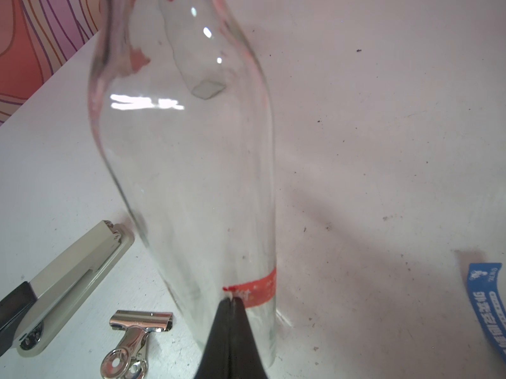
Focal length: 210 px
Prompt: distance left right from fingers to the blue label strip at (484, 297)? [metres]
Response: right by 0.20

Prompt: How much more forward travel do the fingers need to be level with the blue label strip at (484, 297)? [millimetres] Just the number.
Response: 55

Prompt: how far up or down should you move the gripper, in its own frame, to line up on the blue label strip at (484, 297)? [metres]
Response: down by 0.06

